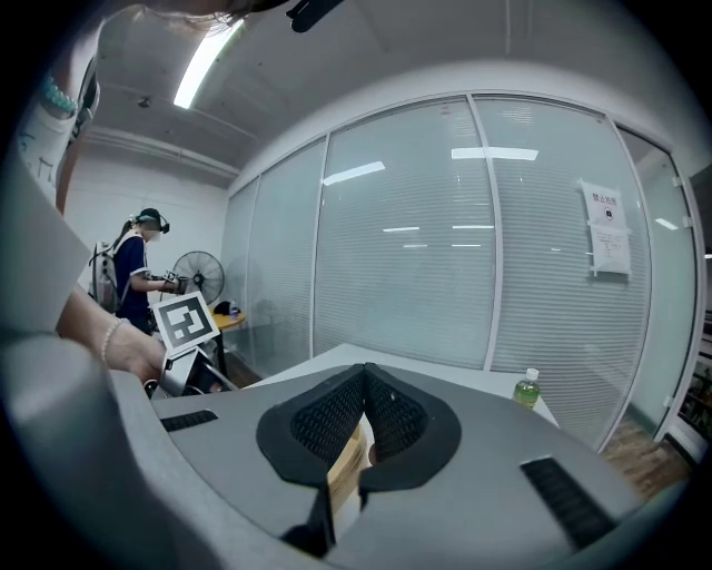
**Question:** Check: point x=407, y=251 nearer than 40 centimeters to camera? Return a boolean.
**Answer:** false

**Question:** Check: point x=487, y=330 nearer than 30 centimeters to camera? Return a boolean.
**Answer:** false

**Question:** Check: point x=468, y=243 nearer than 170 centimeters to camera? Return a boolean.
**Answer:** true

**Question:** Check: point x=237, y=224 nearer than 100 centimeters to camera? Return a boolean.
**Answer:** false

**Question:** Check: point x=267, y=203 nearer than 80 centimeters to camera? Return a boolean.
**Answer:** false

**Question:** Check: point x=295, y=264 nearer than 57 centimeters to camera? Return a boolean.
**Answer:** false

